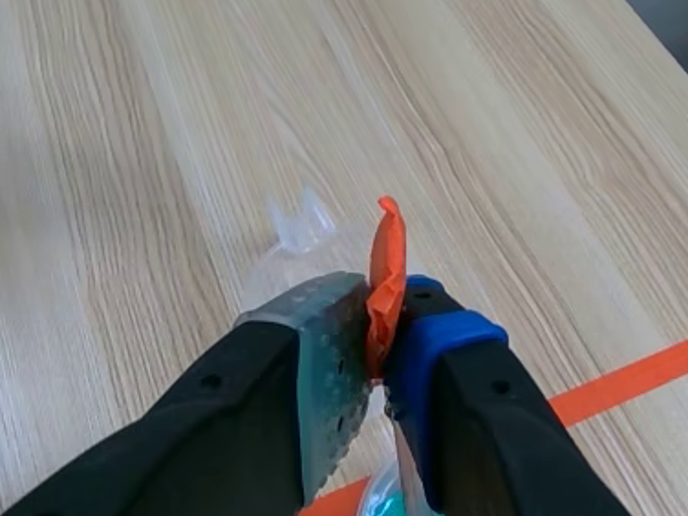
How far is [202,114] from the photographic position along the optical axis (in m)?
0.556

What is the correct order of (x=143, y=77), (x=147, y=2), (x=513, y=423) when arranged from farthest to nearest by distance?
(x=147, y=2)
(x=143, y=77)
(x=513, y=423)

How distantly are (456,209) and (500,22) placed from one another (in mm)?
197

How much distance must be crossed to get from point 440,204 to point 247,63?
0.197 m

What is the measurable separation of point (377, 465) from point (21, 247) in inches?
10.92

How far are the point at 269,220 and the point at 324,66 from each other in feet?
0.490

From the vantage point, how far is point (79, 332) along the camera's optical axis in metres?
0.467

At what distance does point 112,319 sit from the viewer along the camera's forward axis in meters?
0.470

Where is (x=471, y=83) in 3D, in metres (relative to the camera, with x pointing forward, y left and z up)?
(0.564, -0.101, 0.138)

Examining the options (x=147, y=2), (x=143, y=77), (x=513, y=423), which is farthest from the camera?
(x=147, y=2)

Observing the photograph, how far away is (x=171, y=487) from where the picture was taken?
0.075 meters

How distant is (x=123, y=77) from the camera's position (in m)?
0.578

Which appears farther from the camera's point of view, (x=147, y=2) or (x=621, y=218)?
(x=147, y=2)

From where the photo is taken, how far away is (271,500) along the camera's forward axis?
3.90 inches

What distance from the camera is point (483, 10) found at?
0.606m

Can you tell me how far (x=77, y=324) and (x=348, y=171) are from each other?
0.205 meters

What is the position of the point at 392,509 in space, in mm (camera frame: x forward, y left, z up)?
(384, -26, -137)

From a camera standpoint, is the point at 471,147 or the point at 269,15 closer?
the point at 471,147

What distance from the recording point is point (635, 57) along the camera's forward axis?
57.2cm

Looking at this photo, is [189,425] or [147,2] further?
[147,2]

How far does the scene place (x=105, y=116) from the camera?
55.8 cm

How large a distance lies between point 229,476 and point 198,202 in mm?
441

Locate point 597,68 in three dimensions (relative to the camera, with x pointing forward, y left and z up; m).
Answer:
(0.568, -0.206, 0.155)
